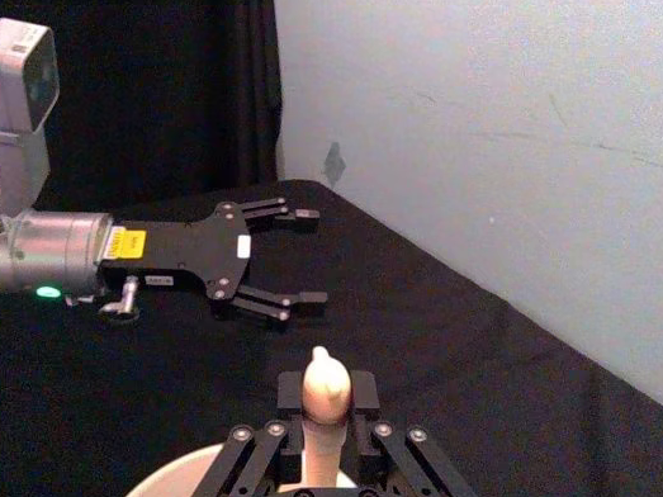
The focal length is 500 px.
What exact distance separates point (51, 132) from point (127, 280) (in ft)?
2.049

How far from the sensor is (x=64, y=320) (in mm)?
483

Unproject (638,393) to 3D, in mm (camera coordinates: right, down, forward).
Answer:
(239, 113, 406)

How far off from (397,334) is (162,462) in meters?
0.233

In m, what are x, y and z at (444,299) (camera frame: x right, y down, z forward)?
(0.116, 0.053, 0.527)

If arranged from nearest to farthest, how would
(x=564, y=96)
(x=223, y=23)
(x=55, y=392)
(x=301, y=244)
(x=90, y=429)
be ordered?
1. (x=90, y=429)
2. (x=55, y=392)
3. (x=564, y=96)
4. (x=301, y=244)
5. (x=223, y=23)

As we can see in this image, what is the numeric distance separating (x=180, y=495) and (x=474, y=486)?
187 millimetres

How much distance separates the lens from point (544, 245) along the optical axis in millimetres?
473

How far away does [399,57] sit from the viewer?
596mm

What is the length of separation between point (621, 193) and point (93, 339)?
1.542 ft

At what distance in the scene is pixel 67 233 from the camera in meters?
0.311

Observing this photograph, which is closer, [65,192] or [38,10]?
[38,10]

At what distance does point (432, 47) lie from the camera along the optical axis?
0.543 meters

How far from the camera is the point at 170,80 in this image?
0.868m

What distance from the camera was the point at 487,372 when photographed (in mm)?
427

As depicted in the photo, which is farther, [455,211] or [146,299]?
[455,211]

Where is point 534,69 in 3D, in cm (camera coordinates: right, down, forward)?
(17.6, -15.7, 43.7)

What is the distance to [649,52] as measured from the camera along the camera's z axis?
0.353 metres

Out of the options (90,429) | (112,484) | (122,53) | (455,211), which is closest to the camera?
(112,484)

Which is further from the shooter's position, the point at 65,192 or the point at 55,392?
the point at 65,192

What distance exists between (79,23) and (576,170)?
0.756m

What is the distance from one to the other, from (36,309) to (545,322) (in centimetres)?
50.8

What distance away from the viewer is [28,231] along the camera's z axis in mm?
305
